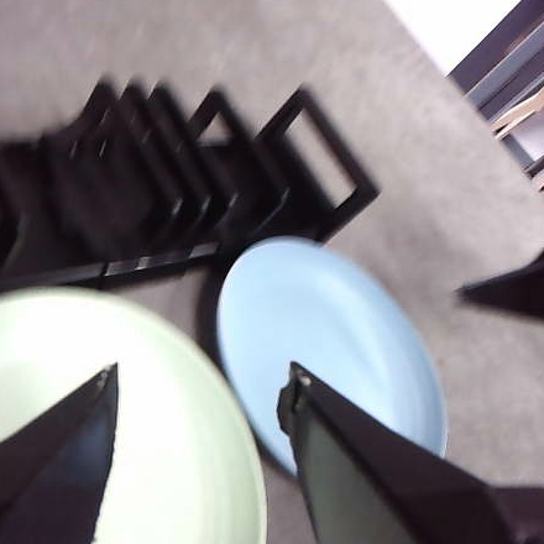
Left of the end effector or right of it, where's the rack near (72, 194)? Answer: left
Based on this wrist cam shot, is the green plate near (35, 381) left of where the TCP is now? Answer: yes
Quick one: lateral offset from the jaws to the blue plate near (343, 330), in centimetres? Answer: right by 11.4 centimetres
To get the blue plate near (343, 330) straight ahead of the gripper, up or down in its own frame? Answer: down
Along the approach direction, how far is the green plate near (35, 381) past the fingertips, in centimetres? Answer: about 15.6 centimetres
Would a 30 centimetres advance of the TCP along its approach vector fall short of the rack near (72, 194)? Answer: no
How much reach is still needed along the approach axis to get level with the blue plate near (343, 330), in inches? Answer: about 11.6 inches
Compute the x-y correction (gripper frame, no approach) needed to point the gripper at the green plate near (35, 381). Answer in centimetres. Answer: left by 9.3 centimetres and down by 9.6 centimetres
